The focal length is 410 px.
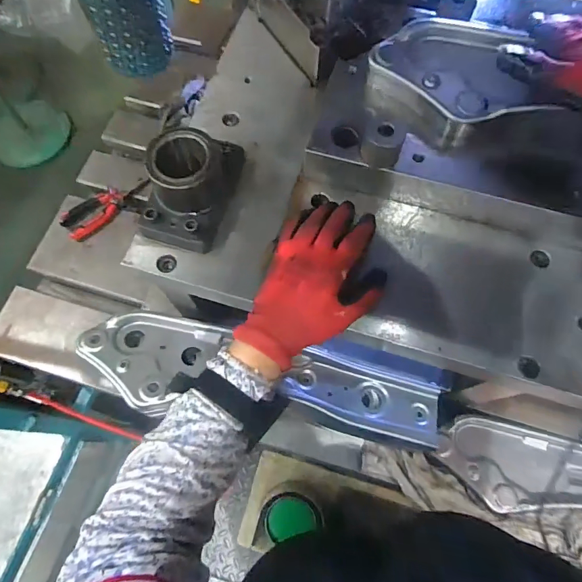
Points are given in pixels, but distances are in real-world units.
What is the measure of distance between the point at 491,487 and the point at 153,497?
0.461 meters

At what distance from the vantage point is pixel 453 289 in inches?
17.82

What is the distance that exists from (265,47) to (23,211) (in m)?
2.170

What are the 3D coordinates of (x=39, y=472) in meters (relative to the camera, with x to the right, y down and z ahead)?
(-0.560, 0.404, 0.918)

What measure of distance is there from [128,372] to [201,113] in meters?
0.327

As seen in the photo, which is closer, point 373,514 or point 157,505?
point 157,505

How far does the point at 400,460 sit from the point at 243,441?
11.98 inches

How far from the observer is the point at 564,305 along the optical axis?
0.432 meters

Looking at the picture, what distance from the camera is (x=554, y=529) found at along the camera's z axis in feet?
1.840

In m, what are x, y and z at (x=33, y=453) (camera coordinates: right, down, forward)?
(-0.584, 0.369, 0.934)

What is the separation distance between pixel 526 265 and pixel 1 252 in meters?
2.448

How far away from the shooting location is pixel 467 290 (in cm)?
45.0

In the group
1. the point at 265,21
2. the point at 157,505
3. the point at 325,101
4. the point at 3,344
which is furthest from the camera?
the point at 3,344

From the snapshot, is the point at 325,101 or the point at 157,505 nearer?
the point at 157,505

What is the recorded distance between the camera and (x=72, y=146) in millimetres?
2230

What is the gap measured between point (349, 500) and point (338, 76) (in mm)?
589

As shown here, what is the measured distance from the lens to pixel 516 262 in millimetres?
444

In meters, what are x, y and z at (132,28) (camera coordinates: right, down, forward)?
(-0.099, -0.164, 0.258)

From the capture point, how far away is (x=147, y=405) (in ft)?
1.562

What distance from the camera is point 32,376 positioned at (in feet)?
2.423

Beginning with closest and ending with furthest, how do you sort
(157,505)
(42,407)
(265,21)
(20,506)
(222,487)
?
(157,505), (222,487), (265,21), (42,407), (20,506)

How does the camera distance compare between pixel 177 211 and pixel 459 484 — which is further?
pixel 459 484

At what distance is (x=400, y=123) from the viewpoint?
0.465m
